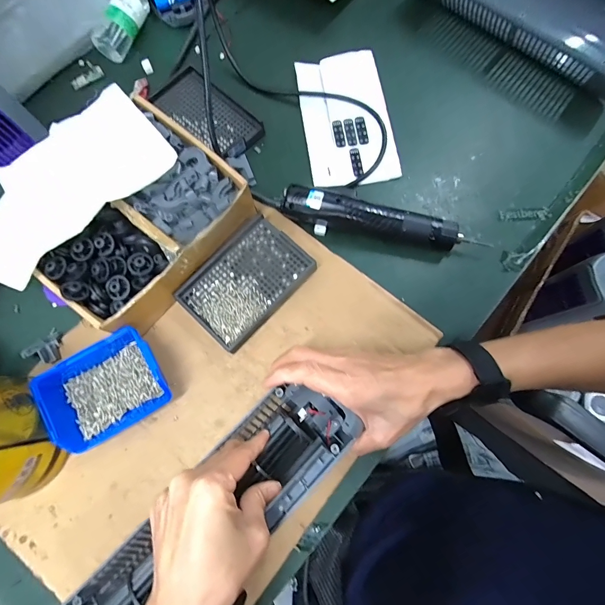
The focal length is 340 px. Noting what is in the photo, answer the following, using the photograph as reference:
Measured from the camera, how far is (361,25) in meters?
0.472

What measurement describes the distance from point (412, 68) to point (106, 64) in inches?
16.31

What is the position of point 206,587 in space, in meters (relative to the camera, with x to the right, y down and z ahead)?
(-0.058, 0.173, 0.208)

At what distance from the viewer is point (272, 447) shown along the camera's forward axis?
0.302m

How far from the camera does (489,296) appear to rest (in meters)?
0.390

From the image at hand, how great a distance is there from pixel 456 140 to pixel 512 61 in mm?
150

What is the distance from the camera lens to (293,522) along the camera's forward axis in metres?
0.337

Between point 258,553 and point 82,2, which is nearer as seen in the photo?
point 258,553

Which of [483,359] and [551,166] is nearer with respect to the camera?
[483,359]

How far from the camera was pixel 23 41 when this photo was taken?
419 mm

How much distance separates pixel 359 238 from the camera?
40.5 centimetres

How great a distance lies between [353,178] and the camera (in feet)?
1.394

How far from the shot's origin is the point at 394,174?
1.390 feet

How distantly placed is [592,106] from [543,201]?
0.528 feet

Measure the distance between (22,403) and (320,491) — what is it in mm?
291

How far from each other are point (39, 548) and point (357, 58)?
66.7cm

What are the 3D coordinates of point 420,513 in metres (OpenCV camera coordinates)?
(0.129, 0.230, 0.372)

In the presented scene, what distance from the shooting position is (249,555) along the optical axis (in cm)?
23.1

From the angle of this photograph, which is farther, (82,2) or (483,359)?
(82,2)

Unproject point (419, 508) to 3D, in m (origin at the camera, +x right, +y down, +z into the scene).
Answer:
(0.128, 0.225, 0.374)

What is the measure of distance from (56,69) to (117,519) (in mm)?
559

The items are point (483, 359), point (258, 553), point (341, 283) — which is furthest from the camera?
point (341, 283)

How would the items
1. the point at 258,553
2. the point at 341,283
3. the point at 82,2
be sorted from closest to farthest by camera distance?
the point at 258,553
the point at 341,283
the point at 82,2
